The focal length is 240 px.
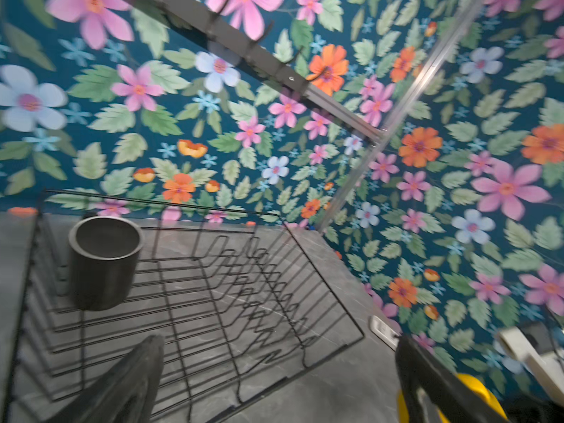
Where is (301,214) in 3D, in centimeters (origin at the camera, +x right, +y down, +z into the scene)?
(7.1, 1.0, 89.7)

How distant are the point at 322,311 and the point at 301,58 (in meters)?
0.562

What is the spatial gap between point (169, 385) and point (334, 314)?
415 millimetres

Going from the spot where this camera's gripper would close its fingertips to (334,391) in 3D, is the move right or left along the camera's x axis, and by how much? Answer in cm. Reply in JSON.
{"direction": "right", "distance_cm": 10.1}

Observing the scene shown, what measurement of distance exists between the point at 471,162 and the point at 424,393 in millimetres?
774

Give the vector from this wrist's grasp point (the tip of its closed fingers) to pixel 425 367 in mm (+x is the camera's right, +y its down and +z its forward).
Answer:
(52, -1, -11)

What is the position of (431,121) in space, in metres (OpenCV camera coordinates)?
(0.466, -0.263, 0.739)

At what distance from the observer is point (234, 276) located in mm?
541

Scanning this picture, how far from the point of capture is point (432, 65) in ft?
2.381

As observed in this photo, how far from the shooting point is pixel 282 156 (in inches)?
26.72

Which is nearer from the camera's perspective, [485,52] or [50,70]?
[50,70]

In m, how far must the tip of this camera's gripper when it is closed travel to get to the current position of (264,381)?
0.371

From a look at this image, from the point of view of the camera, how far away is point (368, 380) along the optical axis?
50.8 centimetres

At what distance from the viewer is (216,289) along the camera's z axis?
48.7 centimetres

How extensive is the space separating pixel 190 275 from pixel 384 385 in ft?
1.574

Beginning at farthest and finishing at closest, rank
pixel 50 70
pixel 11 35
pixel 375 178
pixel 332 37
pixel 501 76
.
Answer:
pixel 375 178
pixel 501 76
pixel 332 37
pixel 50 70
pixel 11 35

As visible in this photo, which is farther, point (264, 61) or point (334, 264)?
point (334, 264)

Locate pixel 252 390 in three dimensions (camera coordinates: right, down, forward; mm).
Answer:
(-47, 267, 373)

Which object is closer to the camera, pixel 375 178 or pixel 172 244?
pixel 172 244

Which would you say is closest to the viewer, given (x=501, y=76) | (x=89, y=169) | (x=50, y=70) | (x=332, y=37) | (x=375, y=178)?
(x=50, y=70)

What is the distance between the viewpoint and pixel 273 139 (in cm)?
62.7

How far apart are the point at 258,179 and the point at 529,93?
0.710 metres

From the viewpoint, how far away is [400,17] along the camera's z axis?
58.7 centimetres

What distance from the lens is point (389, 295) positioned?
79.6 centimetres

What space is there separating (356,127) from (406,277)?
0.475 meters

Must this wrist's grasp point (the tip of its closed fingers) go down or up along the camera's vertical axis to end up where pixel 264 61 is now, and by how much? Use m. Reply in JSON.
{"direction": "up", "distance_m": 0.319}

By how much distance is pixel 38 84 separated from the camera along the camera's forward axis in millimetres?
347
